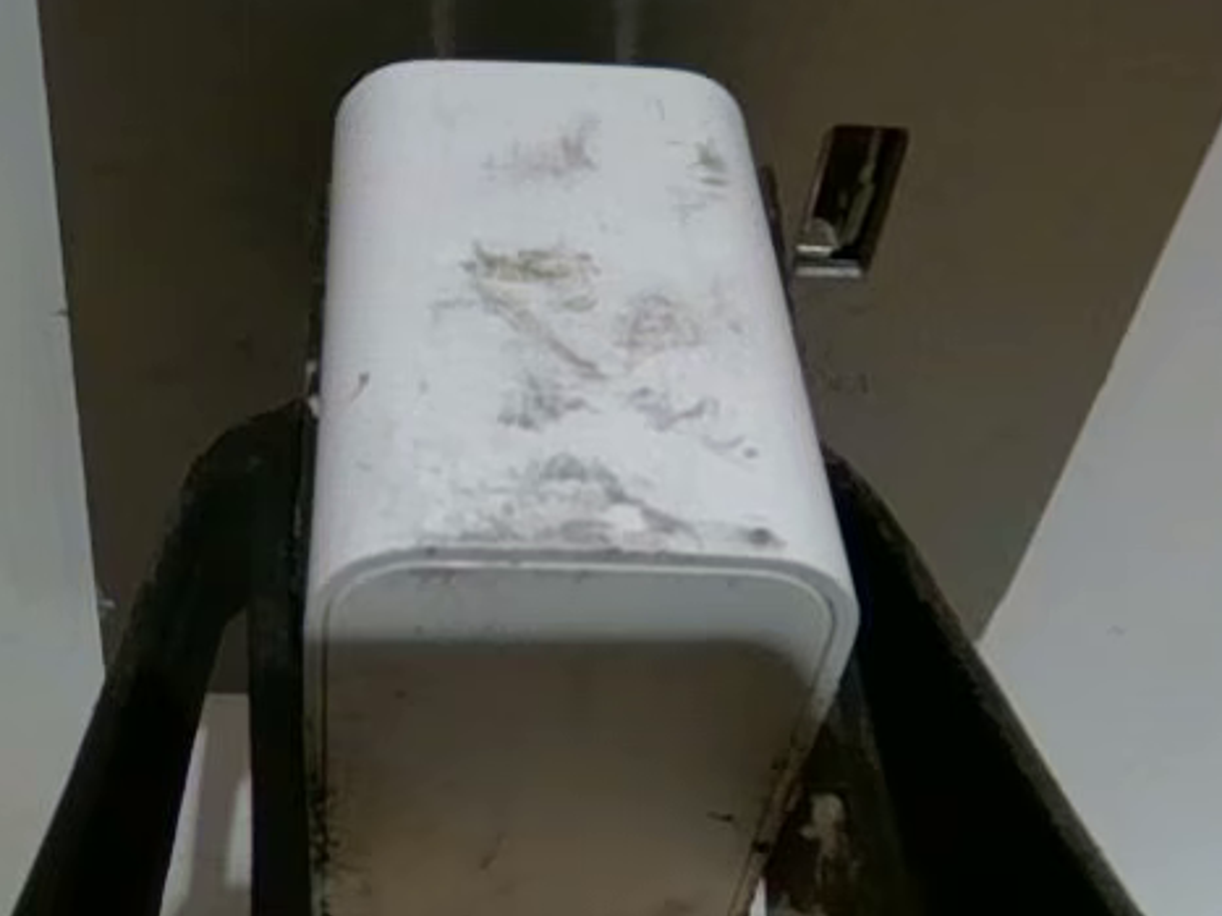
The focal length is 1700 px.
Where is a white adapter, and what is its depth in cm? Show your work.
Position in the image: (574, 600)
Edge pixels: (310, 558), (843, 558)
Apparent size = 843 - 310 = 533 px
Actual size ~ 2.8 cm
Distance from the camera = focal length * actual size / apparent size = 1700 * 2.8 / 533 = 8.9 cm
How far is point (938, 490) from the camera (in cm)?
14.9
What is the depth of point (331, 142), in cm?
12.2
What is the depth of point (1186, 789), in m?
0.196
